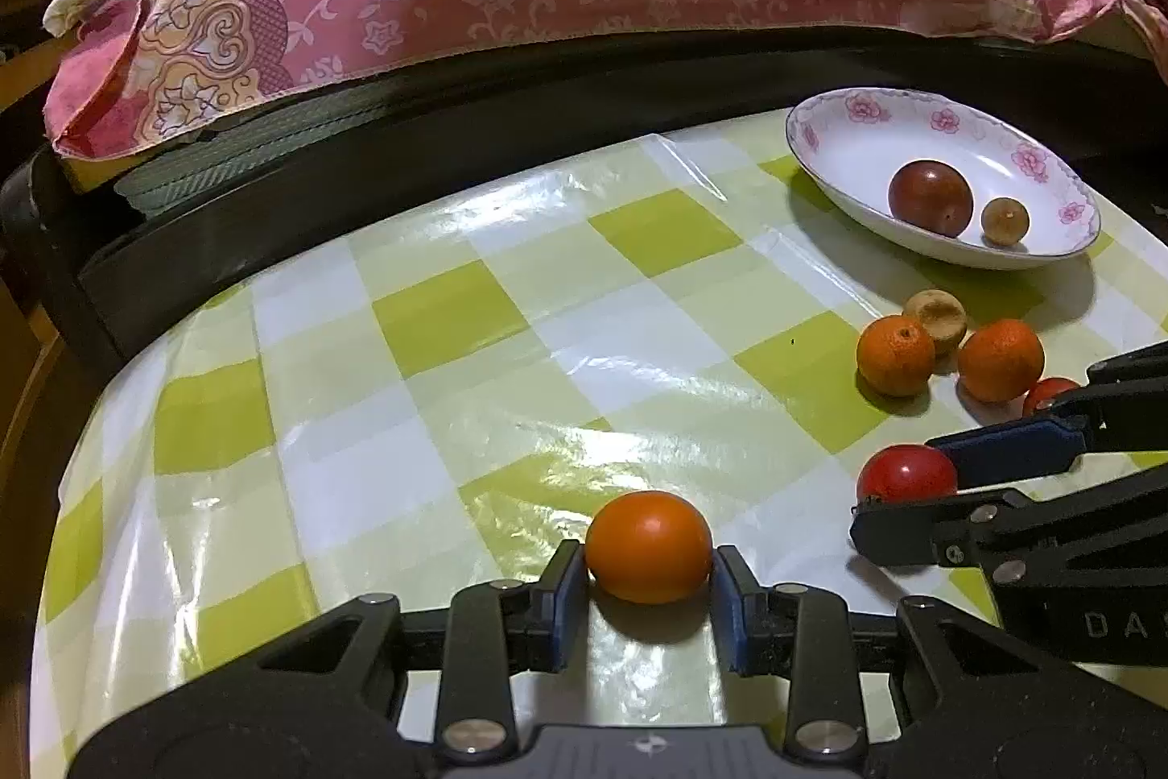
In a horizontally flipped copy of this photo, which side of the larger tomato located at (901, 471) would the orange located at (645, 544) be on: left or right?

right

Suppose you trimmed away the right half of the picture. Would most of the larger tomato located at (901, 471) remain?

no

